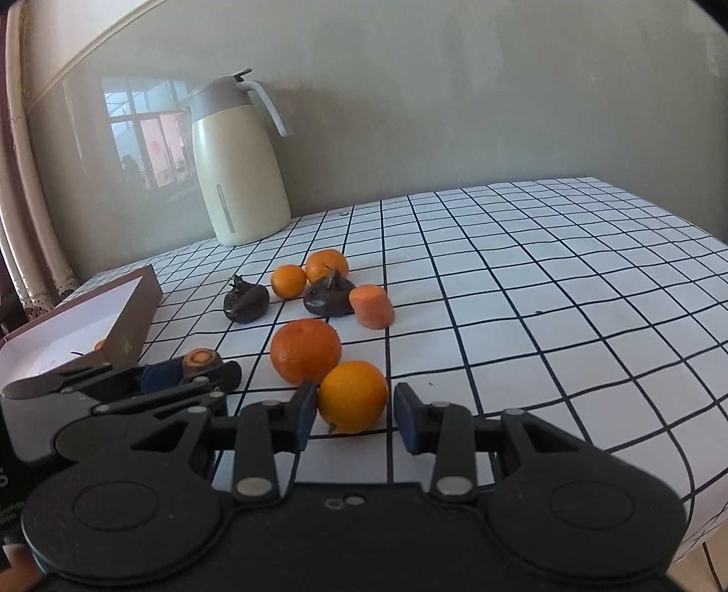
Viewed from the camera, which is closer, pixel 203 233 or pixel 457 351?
pixel 457 351

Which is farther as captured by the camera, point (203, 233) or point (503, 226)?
point (203, 233)

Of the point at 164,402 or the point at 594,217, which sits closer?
the point at 164,402

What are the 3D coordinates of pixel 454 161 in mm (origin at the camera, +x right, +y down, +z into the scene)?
(171, -257, 539)

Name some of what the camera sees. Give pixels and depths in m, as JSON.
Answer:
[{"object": "small orange", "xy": [353, 394], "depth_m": 0.134}]

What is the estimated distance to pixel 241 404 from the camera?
202mm

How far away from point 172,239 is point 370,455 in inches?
26.25

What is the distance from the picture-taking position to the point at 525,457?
0.205 ft

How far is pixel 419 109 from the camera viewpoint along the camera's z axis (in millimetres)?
498

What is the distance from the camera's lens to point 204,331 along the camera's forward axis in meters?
0.295

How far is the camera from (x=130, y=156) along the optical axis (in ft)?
1.788

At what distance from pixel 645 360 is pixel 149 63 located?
33.18 inches

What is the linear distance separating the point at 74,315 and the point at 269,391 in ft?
1.273

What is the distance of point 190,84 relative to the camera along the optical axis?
1.566 ft

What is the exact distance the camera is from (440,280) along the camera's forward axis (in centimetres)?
28.6

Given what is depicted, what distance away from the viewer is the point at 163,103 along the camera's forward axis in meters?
0.493

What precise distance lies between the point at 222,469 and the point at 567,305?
24.5 cm

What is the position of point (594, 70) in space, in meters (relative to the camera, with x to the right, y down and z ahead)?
(0.456, -0.456, 0.404)
